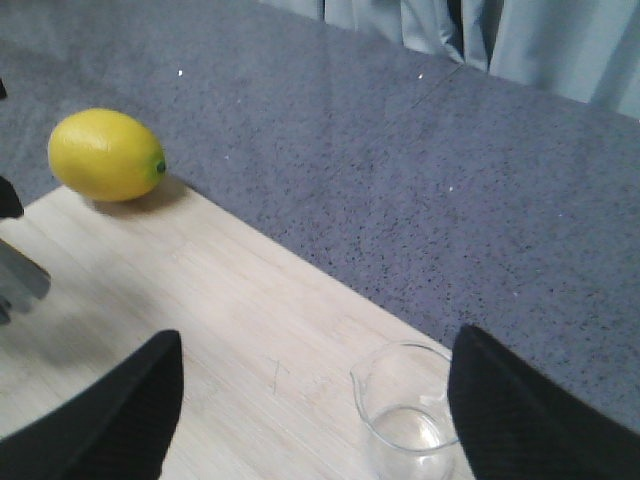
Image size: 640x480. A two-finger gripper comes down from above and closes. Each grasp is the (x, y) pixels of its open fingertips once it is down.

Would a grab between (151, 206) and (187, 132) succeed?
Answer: No

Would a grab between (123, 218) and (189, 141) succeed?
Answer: No

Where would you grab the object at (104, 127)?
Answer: [[52, 188], [168, 139]]

